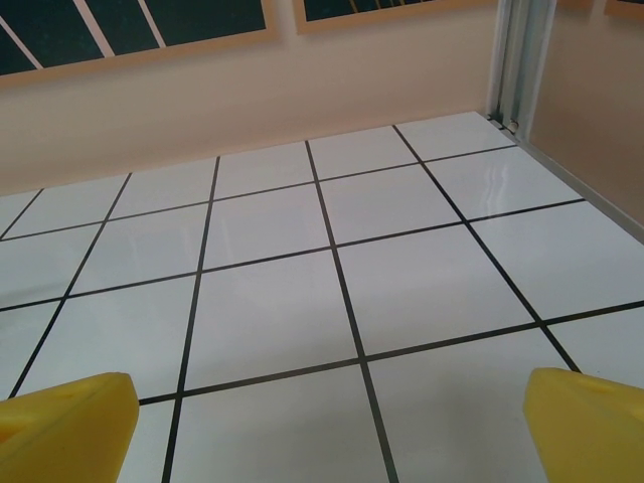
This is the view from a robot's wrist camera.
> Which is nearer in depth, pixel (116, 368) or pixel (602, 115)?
pixel (116, 368)
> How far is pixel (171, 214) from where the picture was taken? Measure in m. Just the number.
0.362
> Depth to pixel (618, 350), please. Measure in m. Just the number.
0.200
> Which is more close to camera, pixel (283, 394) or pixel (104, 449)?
pixel (104, 449)
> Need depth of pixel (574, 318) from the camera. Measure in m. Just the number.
0.218
